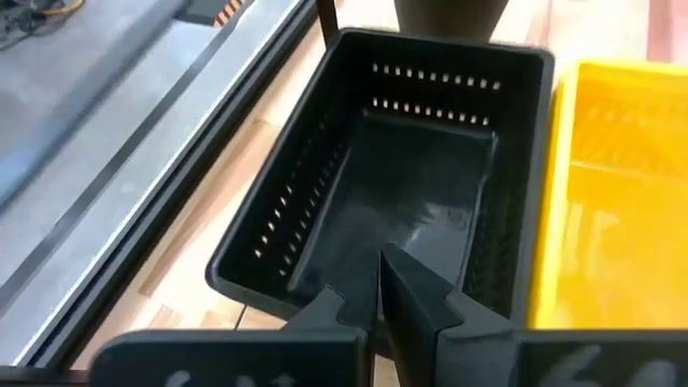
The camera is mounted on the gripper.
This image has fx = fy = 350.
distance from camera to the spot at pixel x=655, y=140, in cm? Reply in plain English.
17.0 cm from the camera.
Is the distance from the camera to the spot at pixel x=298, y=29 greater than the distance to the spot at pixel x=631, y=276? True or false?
true
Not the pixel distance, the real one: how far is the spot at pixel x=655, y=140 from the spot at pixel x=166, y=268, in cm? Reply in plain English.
It's about 30.3 cm.
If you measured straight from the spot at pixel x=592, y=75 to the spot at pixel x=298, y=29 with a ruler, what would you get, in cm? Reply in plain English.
Around 26.9 cm.
